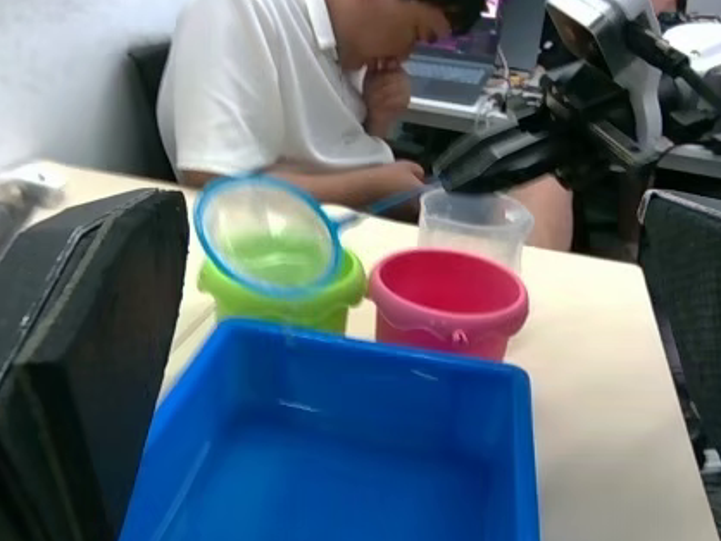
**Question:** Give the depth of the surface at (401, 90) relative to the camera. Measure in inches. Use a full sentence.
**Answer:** Relative to the camera, the surface at (401, 90) sits at a depth of 41.6 inches.

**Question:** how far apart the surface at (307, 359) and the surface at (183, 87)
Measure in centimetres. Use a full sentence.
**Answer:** Between the surface at (307, 359) and the surface at (183, 87), the distance is 59.4 centimetres.

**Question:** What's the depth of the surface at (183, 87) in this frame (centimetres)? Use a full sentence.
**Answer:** Looking through the camera, the surface at (183, 87) is about 88.9 centimetres away.

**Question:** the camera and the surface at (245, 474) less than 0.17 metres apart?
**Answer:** Nope.

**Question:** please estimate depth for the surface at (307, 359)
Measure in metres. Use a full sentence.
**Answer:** The surface at (307, 359) has a depth from the camera of 0.415 metres.

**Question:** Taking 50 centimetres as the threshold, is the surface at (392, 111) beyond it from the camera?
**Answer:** Yep.

